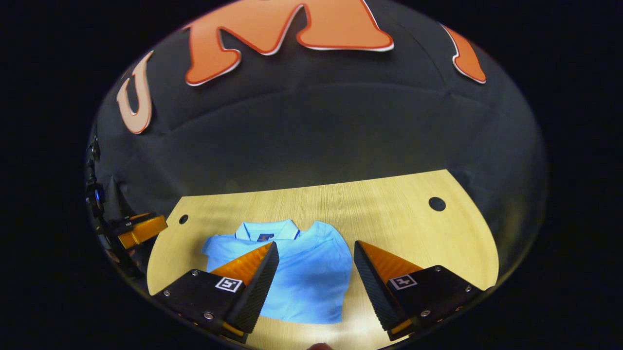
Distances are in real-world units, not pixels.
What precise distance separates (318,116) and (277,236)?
0.949 ft

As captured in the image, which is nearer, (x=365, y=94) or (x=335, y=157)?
(x=365, y=94)

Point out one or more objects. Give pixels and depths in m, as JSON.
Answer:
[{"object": "worktop", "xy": [389, 214], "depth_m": 0.319}, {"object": "shirt", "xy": [292, 272], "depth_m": 0.242}]

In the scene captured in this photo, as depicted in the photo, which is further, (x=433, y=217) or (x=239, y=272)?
(x=433, y=217)

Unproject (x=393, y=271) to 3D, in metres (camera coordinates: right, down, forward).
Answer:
(0.054, 0.070, 0.076)

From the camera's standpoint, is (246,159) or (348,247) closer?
(348,247)

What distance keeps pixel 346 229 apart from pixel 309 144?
217 millimetres

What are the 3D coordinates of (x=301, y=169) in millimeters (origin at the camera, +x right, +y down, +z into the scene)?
(-26, -27, 380)

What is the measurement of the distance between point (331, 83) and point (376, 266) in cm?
26.6

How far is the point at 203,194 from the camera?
1.601 ft

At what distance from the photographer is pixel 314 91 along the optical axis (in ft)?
0.70

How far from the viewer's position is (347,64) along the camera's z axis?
0.556 ft

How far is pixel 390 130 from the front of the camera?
27.7cm

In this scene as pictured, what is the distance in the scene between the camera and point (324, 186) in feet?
1.42

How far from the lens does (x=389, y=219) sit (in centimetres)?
30.6

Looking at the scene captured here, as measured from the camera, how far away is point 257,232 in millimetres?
337

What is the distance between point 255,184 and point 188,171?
23.3 cm

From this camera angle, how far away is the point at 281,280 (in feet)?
0.76
